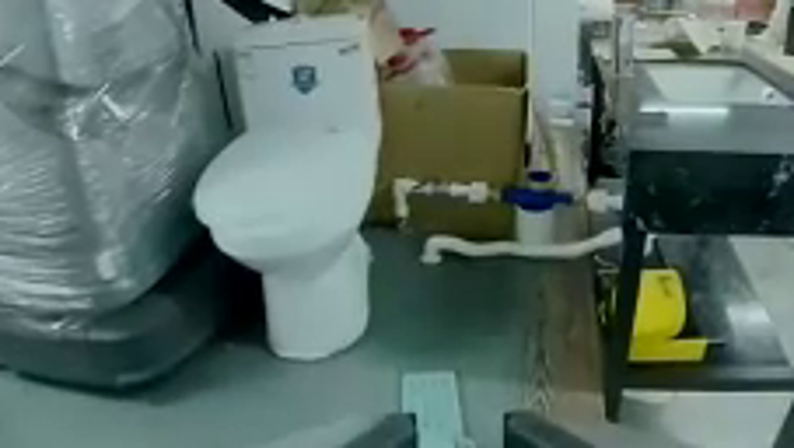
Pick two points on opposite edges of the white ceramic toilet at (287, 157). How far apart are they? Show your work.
Real span ~ 85.9 cm
Endpoints: (273, 350), (297, 22)
Span in pixels = sqrt((297 - 273)**2 + (350 - 22)**2) = 329 px
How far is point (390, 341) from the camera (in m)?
1.331
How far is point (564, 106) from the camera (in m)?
2.867
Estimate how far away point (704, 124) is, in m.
0.967
